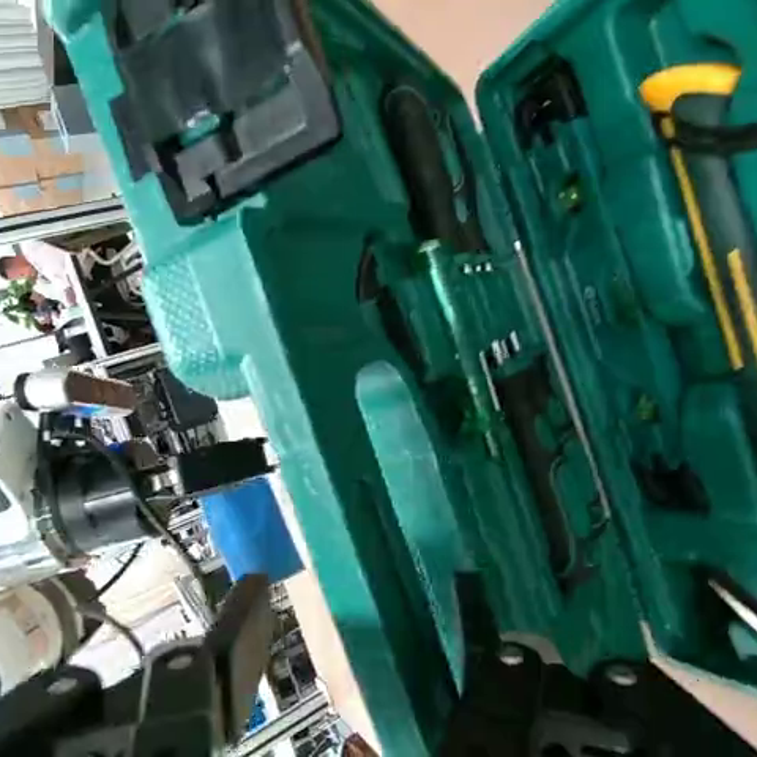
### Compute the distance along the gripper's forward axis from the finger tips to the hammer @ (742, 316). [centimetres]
About 11.1 cm.

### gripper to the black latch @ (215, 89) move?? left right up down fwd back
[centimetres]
2.7 cm to the left; 11.6 cm up; 2.3 cm back.

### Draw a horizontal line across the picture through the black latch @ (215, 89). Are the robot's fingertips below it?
Yes.

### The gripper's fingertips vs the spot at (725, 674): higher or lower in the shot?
Higher.

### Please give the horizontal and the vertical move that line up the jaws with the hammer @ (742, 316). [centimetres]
15.5 cm to the right; 7.0 cm up.

